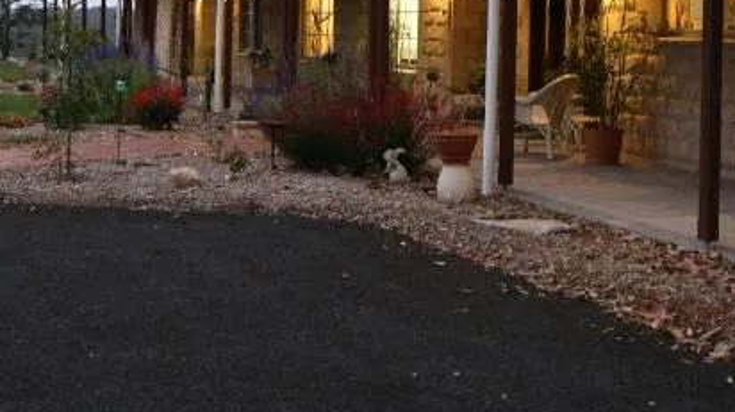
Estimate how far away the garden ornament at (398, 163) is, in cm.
973.4
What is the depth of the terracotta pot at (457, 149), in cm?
899.2
